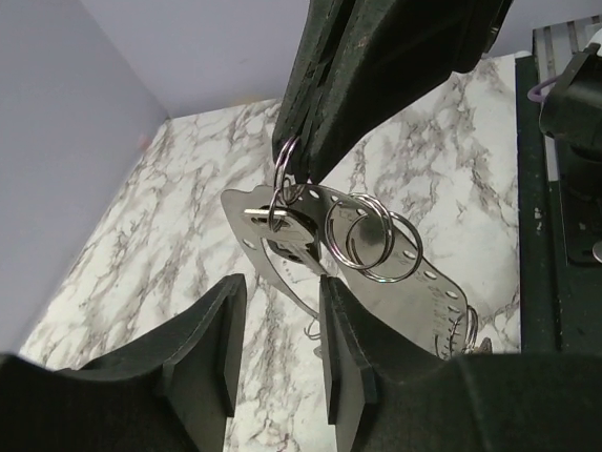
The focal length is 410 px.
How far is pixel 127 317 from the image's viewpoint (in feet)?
1.94

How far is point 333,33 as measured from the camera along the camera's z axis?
0.386ft

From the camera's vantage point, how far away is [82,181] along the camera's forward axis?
76.4 centimetres

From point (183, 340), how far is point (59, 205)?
2.482ft

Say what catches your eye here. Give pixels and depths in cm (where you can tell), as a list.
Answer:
- flat metal tag (423, 276)
- keys (278, 222): 13.9 cm
- keyring (284, 166)

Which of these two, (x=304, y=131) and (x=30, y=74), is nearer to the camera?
(x=304, y=131)

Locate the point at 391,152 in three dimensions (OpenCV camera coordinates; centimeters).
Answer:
(12.8, -10.3, 58.4)

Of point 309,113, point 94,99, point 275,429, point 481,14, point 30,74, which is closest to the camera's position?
point 309,113

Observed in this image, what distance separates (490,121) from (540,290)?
253 mm

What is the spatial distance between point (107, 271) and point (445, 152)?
556 mm

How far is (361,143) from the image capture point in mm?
620

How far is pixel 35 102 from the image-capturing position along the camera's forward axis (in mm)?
689

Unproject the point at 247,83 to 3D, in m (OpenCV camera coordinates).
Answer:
(-0.107, -0.285, 0.829)

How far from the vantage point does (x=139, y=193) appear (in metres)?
0.79

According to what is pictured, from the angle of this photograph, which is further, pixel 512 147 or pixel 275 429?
pixel 512 147

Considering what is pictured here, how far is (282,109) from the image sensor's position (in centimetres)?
12.5

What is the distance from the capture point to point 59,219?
2.373 ft

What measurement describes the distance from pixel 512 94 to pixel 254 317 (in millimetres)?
458
